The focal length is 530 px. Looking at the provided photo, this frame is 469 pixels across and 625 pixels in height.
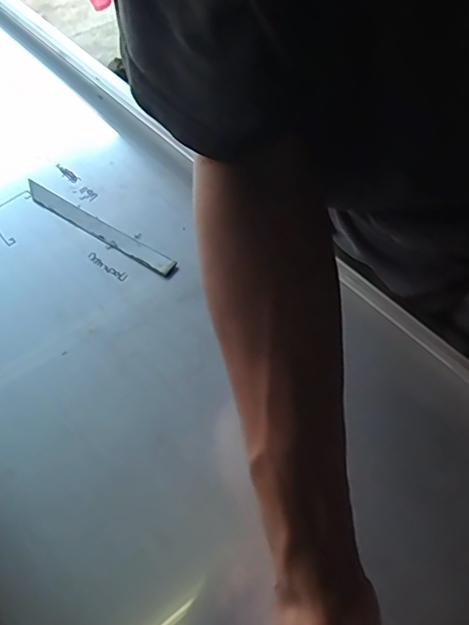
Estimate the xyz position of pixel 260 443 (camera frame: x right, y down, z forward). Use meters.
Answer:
(0.015, 0.073, 0.300)

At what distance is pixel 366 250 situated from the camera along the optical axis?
0.453m

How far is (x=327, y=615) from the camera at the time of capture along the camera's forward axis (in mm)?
279

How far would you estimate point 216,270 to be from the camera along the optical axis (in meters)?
0.298

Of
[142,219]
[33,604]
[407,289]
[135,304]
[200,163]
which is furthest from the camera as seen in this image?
[142,219]

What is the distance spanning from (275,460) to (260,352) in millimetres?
60

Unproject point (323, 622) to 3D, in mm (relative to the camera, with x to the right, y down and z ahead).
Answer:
(46, 158, 277)

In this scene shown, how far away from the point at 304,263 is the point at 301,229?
0.020 m

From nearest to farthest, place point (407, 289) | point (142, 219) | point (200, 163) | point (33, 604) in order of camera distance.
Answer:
point (200, 163)
point (33, 604)
point (407, 289)
point (142, 219)

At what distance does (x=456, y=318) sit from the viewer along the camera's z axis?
44.3cm

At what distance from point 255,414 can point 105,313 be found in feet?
0.857

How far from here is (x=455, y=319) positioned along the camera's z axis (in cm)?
44.5

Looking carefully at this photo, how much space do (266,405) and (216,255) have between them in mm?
88

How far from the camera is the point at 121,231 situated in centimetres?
57.0

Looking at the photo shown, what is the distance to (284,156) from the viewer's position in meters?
0.290

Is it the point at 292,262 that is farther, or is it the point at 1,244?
the point at 1,244

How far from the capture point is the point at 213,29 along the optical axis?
0.233 meters

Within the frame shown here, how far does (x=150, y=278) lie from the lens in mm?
531

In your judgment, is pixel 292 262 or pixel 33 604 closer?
pixel 292 262

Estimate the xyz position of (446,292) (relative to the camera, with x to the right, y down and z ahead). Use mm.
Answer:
(170, -16, 429)

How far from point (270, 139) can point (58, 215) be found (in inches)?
15.32

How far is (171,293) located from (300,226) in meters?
0.239

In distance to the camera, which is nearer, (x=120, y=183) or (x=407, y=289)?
(x=407, y=289)
